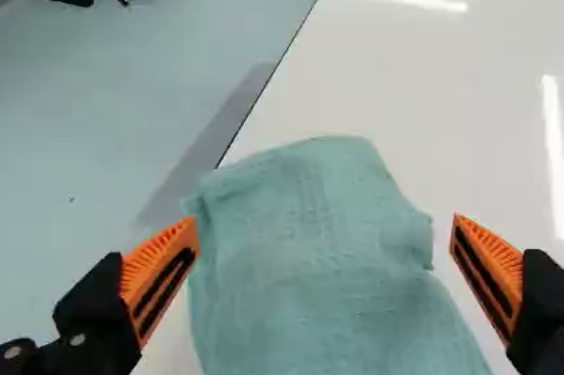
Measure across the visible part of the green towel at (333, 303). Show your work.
Real span: about 14.4 cm
Endpoints: (192, 311), (449, 297)
Apparent span = sqrt((449 - 192)^2 + (311 - 297)^2) = 257 px
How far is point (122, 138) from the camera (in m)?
1.292
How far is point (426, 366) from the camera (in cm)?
15.6
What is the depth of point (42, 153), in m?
1.251
